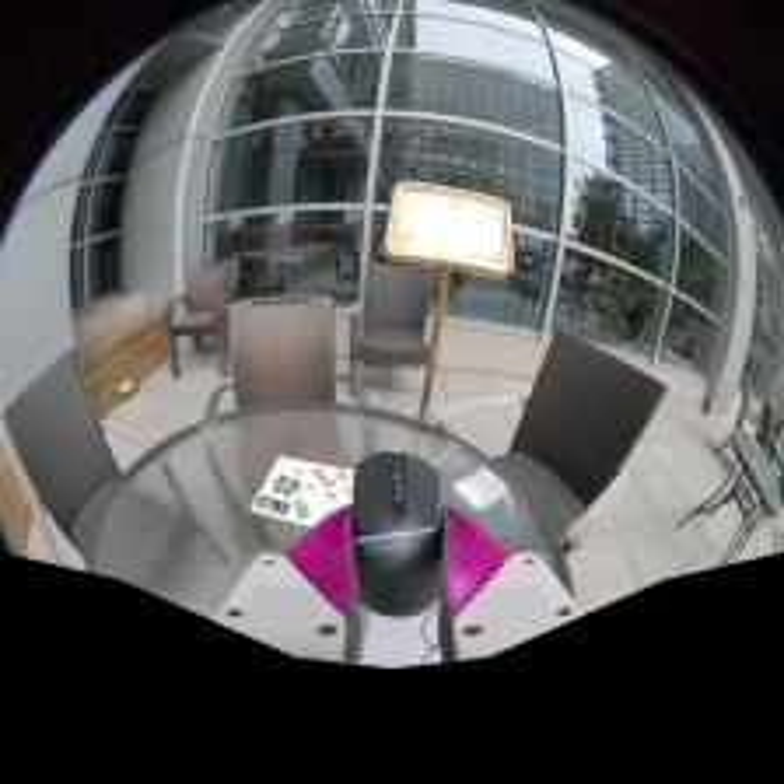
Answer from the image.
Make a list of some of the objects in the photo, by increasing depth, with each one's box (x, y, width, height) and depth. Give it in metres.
- gold sign stand: [382, 182, 132, 238]; 0.915 m
- wicker patio chair: [434, 332, 231, 218]; 0.959 m
- wicker patio chair: [206, 298, 162, 122]; 1.319 m
- wicker patio chair: [164, 259, 74, 119]; 2.456 m
- wicker patio chair: [350, 262, 80, 109]; 2.506 m

